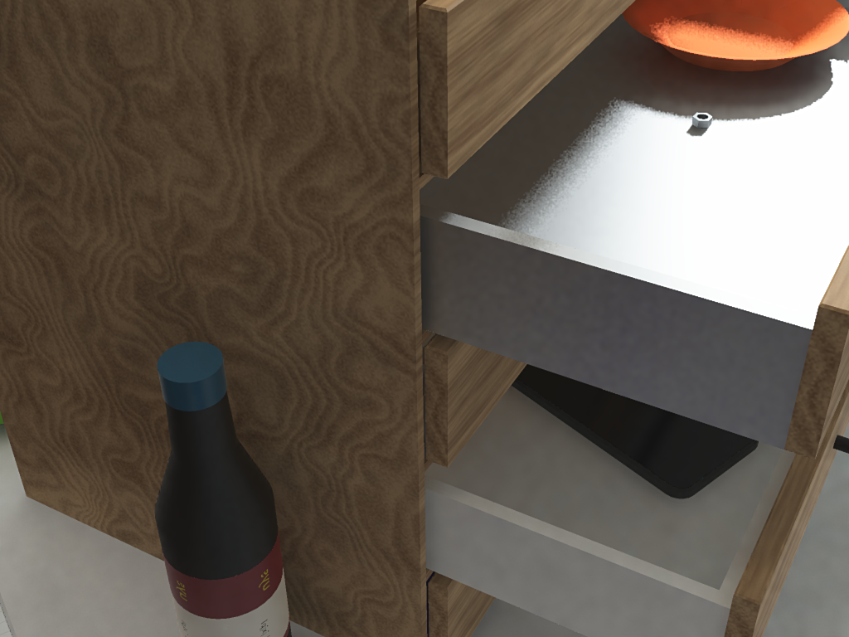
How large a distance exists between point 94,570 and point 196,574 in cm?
18.5

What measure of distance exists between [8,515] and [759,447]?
484mm

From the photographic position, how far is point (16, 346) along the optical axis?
2.277 ft

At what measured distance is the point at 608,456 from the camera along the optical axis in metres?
0.690

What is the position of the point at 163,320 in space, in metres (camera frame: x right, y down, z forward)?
(-0.134, 0.001, 0.607)

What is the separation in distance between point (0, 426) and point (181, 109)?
0.425m

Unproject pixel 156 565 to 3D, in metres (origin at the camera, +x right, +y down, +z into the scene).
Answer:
(-0.170, 0.156, 0.744)

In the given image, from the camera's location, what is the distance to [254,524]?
0.581 metres

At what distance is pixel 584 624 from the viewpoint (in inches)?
23.12

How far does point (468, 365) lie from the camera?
1.824 ft

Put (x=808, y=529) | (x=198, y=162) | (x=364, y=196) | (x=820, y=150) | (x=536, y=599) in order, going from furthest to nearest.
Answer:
(x=808, y=529), (x=820, y=150), (x=536, y=599), (x=198, y=162), (x=364, y=196)

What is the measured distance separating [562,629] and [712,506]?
121 mm

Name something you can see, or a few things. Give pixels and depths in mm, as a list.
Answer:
- plate (739, 30): 767 mm
- nut (701, 120): 667 mm

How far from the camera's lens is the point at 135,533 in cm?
74.6

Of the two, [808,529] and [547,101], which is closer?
[547,101]

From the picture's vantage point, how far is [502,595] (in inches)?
23.94

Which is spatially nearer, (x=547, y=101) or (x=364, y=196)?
(x=364, y=196)

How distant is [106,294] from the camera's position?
62.0 cm
